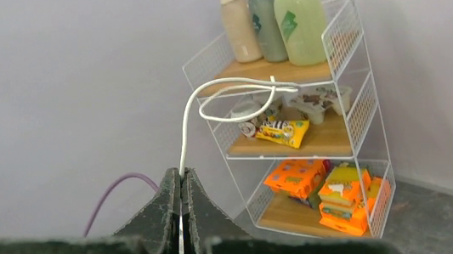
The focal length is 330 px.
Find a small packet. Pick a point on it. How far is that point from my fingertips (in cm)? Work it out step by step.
Where the fingertips would meet: pixel (180, 178), depth ~ 14.9 cm
Small packet: pixel (285, 132), depth ~ 70.1 cm
Forward = object depth - fingertip depth = 70.1 - 14.9 = 55.2 cm
Right of the fingertips ~ 21.4 cm
Down from the fingertips ~ -2.7 cm
Distance = sqrt(forward**2 + right**2 + down**2) = sqrt(55.2**2 + 21.4**2 + (-2.7)**2) = 59.3 cm
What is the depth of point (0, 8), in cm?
61.1
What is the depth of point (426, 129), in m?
0.714
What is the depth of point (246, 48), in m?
0.733
